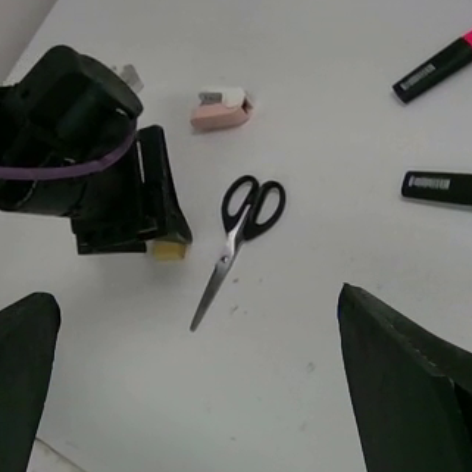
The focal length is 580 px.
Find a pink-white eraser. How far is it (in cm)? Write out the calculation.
Position in the image: (225, 108)
Endpoints: (194, 110), (252, 107)
Apparent span = sqrt((252 - 194)^2 + (110 - 107)^2) = 58 px
True span: about 6.2 cm
Distance from the camera = focal length * true span / apparent span = 580 * 6.2 / 58 = 62.0 cm
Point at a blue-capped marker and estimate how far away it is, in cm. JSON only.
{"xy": [455, 188], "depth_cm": 45.4}
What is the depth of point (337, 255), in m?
0.491
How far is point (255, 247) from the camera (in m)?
0.532
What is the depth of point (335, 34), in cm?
60.7
